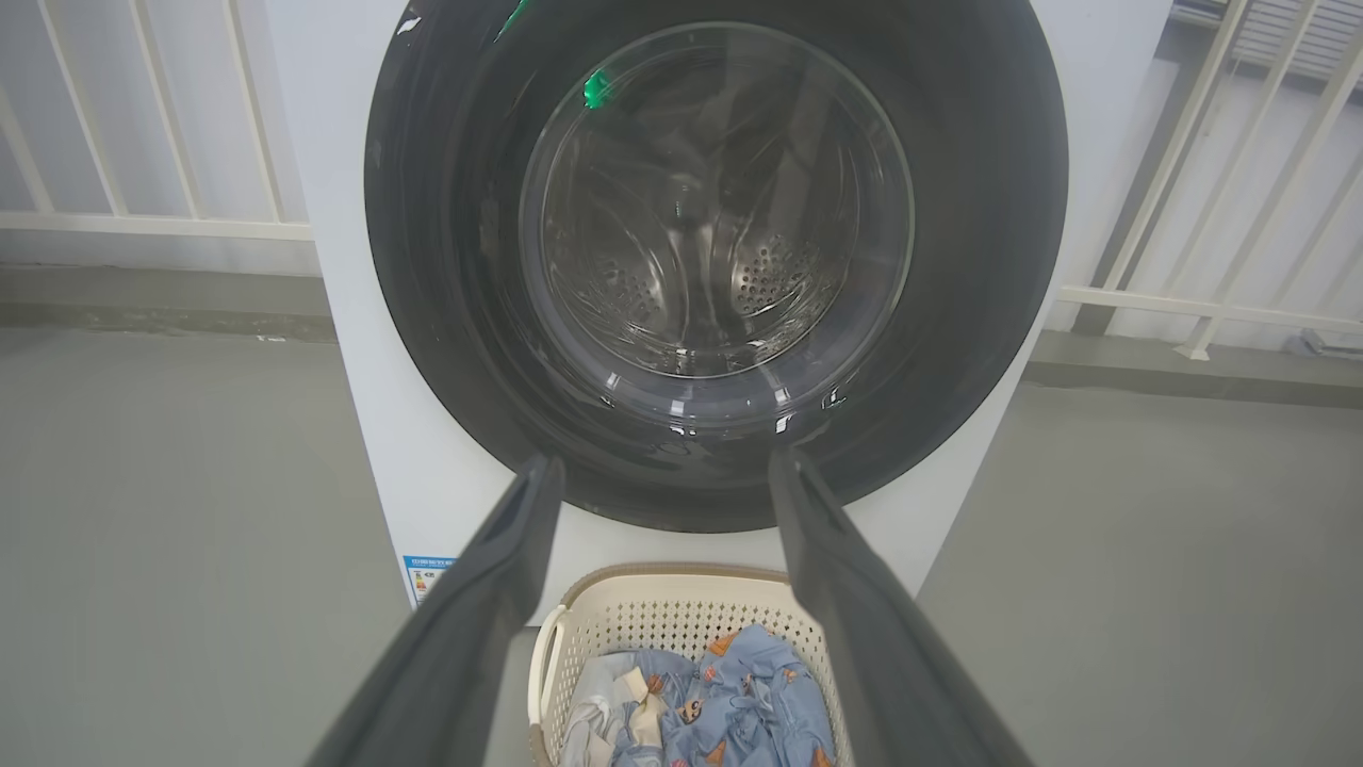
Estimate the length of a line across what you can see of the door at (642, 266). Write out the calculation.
Physical size: about 46.5 cm
Opposite edges: (375, 266), (1052, 266)
Size in pixels = 1052 - 375 = 677 px
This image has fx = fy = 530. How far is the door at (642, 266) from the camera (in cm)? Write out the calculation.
Depth = focal length * physical size / size in pixels = 530 * 46.5 / 677 = 36.4 cm
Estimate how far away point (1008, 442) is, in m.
1.07
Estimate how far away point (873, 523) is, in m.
0.54
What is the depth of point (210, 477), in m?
0.79
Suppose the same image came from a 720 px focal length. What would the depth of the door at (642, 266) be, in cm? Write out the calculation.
Depth = focal length * physical size / size in pixels = 720 * 46.5 / 677 = 49.5 cm
